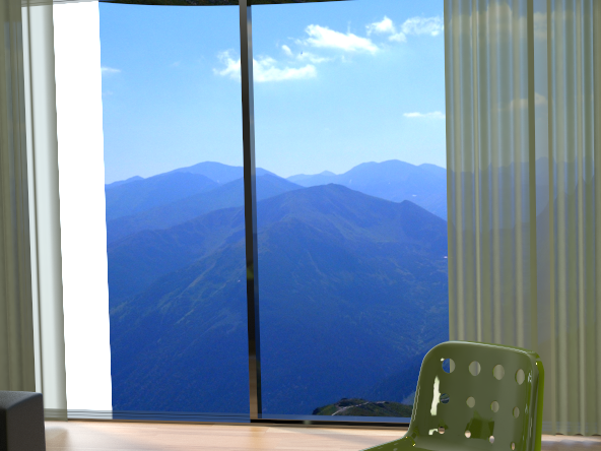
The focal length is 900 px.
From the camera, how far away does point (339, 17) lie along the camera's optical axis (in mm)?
11010

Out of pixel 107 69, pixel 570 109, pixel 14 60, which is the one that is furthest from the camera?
pixel 107 69

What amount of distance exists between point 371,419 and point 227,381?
6.44 metres

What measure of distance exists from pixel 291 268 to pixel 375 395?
1.87 meters

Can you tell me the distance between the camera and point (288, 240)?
11131 mm

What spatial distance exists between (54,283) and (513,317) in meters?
2.50

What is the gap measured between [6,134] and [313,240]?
250 inches

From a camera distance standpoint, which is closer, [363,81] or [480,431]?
[480,431]

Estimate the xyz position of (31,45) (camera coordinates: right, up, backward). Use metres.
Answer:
(-1.49, 1.00, -4.98)

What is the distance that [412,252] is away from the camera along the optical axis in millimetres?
10942

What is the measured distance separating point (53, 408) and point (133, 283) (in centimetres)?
589

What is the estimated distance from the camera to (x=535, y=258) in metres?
4.52

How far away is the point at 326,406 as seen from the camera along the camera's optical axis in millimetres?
11138

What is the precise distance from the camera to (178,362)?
11067mm

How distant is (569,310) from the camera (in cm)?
448

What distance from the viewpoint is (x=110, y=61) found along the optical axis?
1075cm

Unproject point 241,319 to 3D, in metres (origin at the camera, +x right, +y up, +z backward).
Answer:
(-0.74, -1.17, -11.16)

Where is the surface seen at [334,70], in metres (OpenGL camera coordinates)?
(0.41, 1.89, -11.04)

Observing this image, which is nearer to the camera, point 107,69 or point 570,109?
point 570,109

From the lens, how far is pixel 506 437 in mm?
2695

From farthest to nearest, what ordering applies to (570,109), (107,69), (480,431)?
(107,69)
(570,109)
(480,431)

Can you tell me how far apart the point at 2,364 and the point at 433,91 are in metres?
7.04

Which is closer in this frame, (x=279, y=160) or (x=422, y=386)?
(x=422, y=386)
